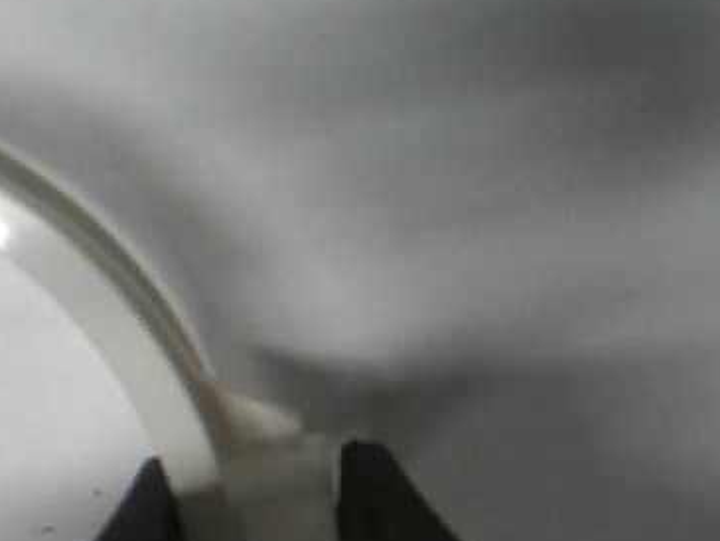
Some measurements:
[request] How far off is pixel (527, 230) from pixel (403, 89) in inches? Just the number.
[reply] 1
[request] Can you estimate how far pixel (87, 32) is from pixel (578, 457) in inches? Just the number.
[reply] 4
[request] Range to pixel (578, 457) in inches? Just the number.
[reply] 5
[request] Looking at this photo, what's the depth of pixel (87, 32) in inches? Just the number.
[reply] 5
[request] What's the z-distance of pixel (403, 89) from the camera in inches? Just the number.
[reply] 5
